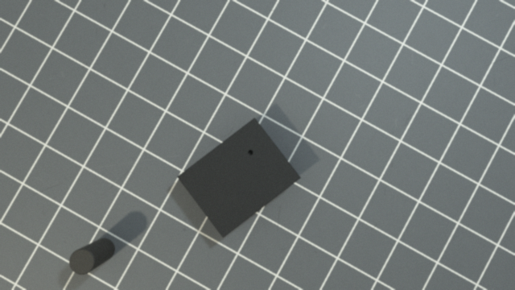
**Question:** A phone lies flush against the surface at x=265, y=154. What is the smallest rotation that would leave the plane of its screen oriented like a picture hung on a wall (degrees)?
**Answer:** 90

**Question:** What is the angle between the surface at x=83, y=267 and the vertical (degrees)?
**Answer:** 90

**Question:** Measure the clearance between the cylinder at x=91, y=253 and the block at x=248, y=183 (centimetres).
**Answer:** 7.9

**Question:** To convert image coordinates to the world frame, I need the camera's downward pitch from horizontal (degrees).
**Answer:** 87

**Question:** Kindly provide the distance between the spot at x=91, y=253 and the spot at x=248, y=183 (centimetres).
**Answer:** 12.5

